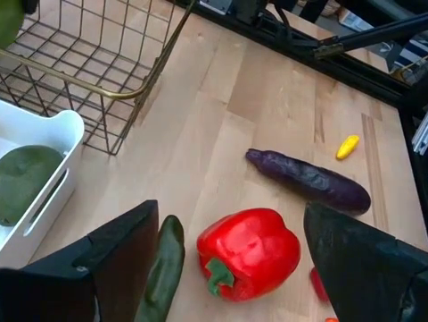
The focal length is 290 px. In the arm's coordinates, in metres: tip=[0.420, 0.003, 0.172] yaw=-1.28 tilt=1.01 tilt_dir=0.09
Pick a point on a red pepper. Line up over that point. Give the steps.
Red pepper: pixel (250, 250)
Spot straight below the gripper: (162, 295)
Offset right in the image: about 0.064 m
Offset up in the image: about 0.031 m
Image right, in the arm's axes = (cos(yaw), sin(yaw)) = (cos(-1.28), sin(-1.28)) = (0.287, -0.958)
Image up, in the arm's axes = (-sin(yaw), cos(yaw)) = (0.958, 0.287)
Move = offset right * image right + offset up * image up = 0.064 * (0.287, -0.958) + 0.031 * (0.958, 0.287) = (0.048, -0.052) m
Goal = tip + move = (0.420, 0.003) + (0.048, -0.052) = (0.468, -0.049) m
Distance to move = sqrt(0.048^2 + (-0.052)^2) = 0.071 m
Lined up already (within 0.02 m)? 0.071 >= 0.02, so no
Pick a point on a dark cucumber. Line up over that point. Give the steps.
Dark cucumber: pixel (163, 263)
Spot straight below the gripper: (162, 295)
Offset right in the image: about -0.001 m
Offset up in the image: about 0.025 m
Image right, in the arm's axes = (cos(yaw), sin(yaw)) = (cos(-1.28), sin(-1.28)) = (0.287, -0.958)
Image up, in the arm's axes = (-sin(yaw), cos(yaw)) = (0.958, 0.287)
Move = offset right * image right + offset up * image up = -0.001 * (0.287, -0.958) + 0.025 * (0.958, 0.287) = (0.024, 0.008) m
Goal = tip + move = (0.420, 0.003) + (0.024, 0.008) = (0.444, 0.011) m
Distance to move = sqrt(0.024^2 + 0.008^2) = 0.025 m
Lined up already (within 0.02 m)? 0.025 >= 0.02, so no
